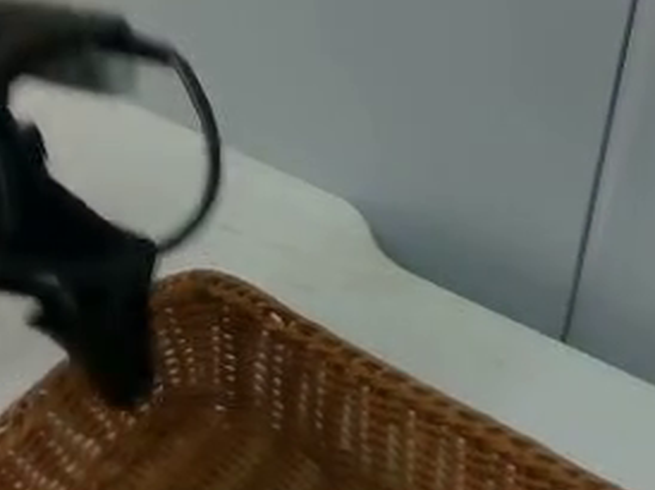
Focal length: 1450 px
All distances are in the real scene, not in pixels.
Determine the distance from the spot at pixel (562, 178) to the spot at pixel (230, 27). Answer: Around 20.2 centimetres, point to point.
Estimate the distance that separates the spot at pixel (524, 130) and the spot at pixel (433, 417). Answer: Roughly 17.1 centimetres.
From where the camera is, is the spot at pixel (433, 417) the more distant one compared to the spot at pixel (443, 96)? Answer: no
How far away does the spot at pixel (230, 27) sit from the point where this was shot? Answer: 79.9 centimetres, roughly.
Estimate depth: the spot at pixel (345, 49). Answer: Around 75.8 centimetres.
depth from camera for the spot at pixel (562, 178) Answer: About 72.0 centimetres from the camera.
